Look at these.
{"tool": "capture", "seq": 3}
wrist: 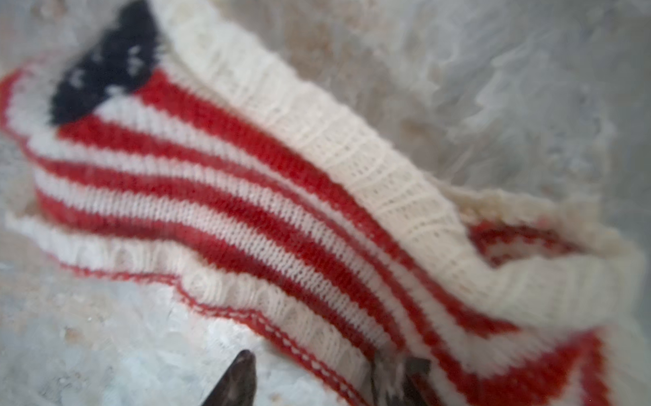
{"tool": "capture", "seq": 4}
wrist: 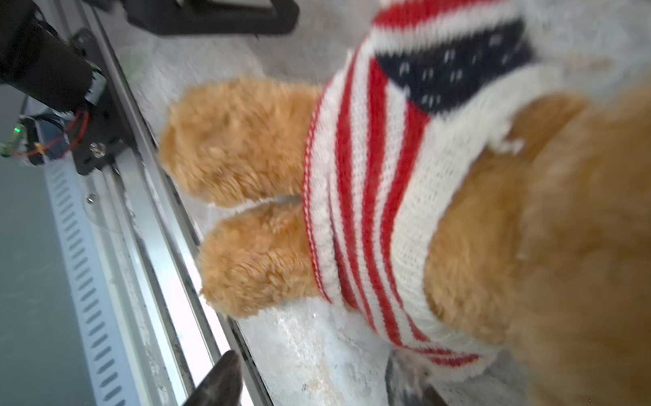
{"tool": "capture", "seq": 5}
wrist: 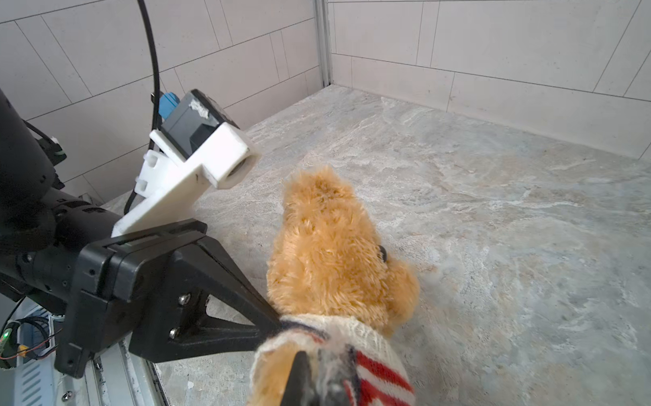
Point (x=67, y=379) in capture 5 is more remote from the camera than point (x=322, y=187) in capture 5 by 3.2 in.
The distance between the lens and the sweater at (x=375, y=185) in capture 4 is 3.7 in.
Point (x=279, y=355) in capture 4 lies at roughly 7.8 in from the camera.
